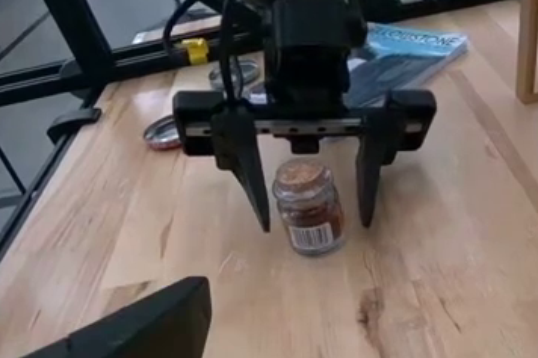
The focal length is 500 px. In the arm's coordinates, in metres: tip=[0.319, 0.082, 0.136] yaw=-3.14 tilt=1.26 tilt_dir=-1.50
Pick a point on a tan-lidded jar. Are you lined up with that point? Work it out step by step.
Tan-lidded jar: pixel (304, 189)
Where the gripper would land if lowered straight down: below the picture
Error right in the picture ≈ -0.053 m
Error up in the picture ≈ 0.175 m
Picture right, in the arm's axes = (cos(yaw), sin(yaw)) = (cos(-3.14), sin(-3.14)) = (-1.000, -0.002)
Picture up, in the arm's axes = (-sin(yaw), cos(yaw)) = (0.002, -1.000)
Move = error right × picture right + error up × picture up = -0.053 × (-1.000, -0.002) + 0.175 × (0.002, -1.000) = (0.053, -0.175) m
Goal = tip + move = (0.319, 0.082) + (0.053, -0.175) = (0.372, -0.093) m
Length of the move = √(0.053² + (-0.175)²) = 0.183 m
Lined up (within 0.02 m)? 0.183 ≥ 0.02, so no
